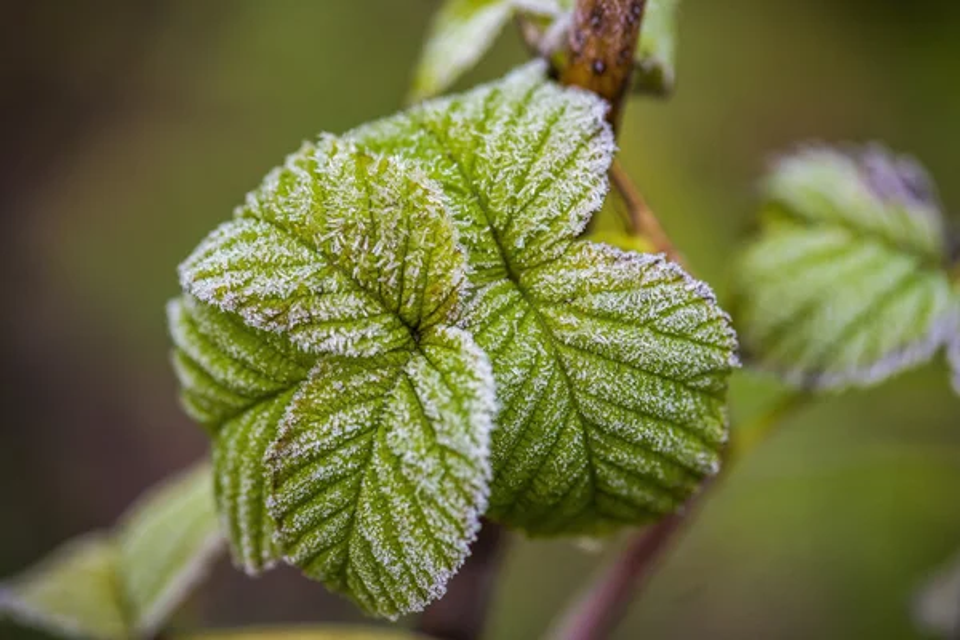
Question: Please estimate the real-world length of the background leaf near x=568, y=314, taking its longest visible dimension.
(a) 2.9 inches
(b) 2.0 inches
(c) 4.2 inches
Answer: (b)

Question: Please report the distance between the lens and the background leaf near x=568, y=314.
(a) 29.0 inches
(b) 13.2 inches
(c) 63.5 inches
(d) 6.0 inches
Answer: (d)

